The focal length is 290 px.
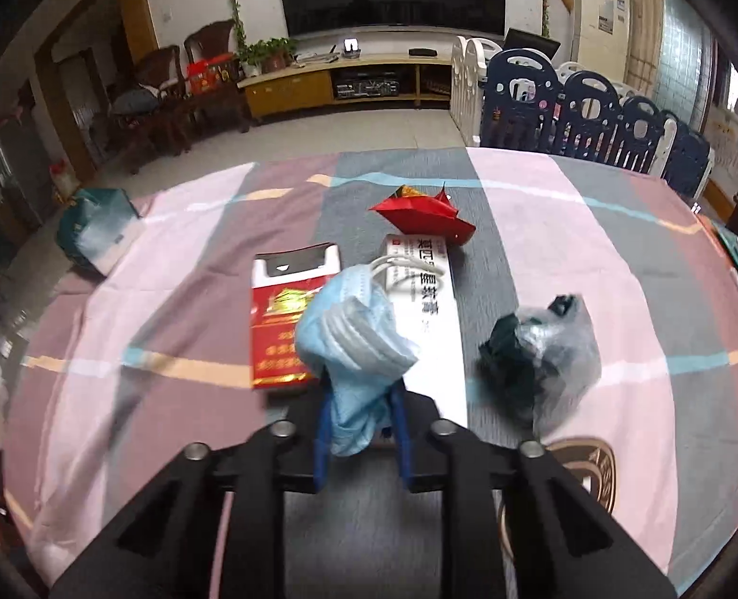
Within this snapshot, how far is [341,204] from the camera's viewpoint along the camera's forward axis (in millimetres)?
256

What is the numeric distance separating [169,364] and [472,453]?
197 millimetres

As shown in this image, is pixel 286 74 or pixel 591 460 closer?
pixel 591 460

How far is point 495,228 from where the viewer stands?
22.7 centimetres

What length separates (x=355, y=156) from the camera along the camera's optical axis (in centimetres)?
31.2

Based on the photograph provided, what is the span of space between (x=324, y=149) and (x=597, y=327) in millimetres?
1563

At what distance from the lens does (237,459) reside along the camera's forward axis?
0.067m

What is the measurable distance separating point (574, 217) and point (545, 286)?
0.117 meters

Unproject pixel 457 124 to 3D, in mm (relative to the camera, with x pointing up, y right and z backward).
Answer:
(1057, 541, -1495)

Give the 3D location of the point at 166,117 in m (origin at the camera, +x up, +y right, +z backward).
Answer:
(1.415, -1.561, -1.535)

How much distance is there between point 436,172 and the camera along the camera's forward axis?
0.286m

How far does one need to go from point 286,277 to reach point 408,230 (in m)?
0.087

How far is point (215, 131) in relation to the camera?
1.961 m

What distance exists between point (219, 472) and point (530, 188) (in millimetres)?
338

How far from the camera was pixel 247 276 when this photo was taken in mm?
212

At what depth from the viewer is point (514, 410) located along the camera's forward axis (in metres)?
0.132

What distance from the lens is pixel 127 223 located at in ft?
0.840

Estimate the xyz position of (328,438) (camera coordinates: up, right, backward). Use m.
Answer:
(-0.041, -0.012, -0.080)

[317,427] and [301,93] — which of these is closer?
[317,427]

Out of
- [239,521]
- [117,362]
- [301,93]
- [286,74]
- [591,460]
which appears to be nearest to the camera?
[239,521]

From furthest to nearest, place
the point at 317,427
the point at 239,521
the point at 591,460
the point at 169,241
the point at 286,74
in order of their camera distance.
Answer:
the point at 286,74
the point at 169,241
the point at 591,460
the point at 317,427
the point at 239,521

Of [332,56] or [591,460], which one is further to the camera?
[332,56]

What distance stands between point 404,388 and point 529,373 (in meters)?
0.061
